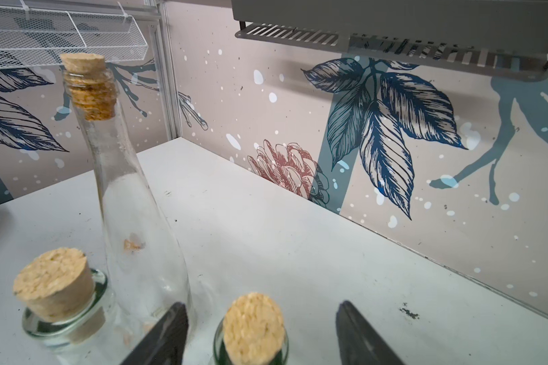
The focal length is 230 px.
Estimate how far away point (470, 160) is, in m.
0.393
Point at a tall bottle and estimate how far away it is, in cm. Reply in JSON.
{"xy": [146, 262], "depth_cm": 20.7}
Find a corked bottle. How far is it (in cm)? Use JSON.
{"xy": [73, 318], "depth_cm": 9.3}
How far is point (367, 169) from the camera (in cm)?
50.4
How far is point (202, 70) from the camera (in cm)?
67.3
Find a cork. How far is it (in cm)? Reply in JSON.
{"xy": [53, 283], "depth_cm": 8.5}
